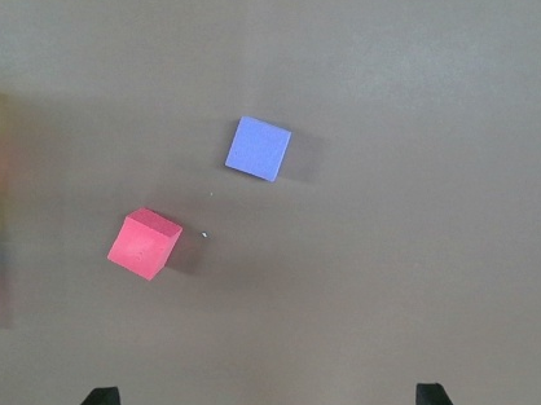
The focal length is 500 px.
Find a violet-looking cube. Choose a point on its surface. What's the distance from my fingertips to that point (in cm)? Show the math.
Where the fingertips would meet: pixel (269, 394), depth ≈ 16.4 cm
Violet-looking cube: pixel (260, 141), depth ≈ 57.9 cm
Forward = object depth - fingertip depth = 57.9 - 16.4 = 41.5 cm
Right of the fingertips ≈ -3.7 cm
Down from the fingertips ≈ -14.1 cm
Total distance = √(forward² + right² + down²) = √(41.5² + (-3.7)² + (-14.1)²) = 44.0 cm
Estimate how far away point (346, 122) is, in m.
0.629
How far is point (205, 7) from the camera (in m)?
0.608
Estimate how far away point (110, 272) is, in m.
0.675
